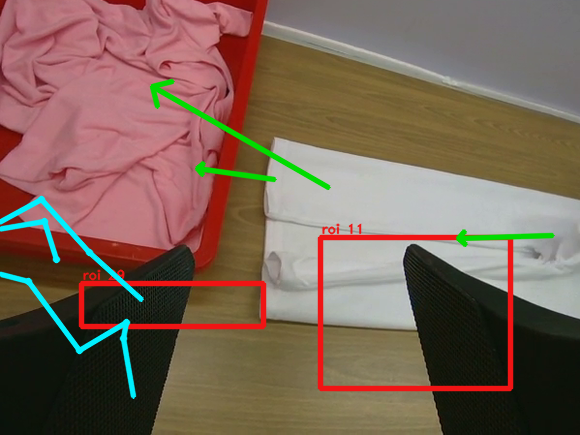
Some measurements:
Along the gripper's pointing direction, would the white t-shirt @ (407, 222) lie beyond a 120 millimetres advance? Yes.
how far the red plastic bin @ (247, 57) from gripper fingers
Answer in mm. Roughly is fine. 338 millimetres.
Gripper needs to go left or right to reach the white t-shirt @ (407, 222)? Right.
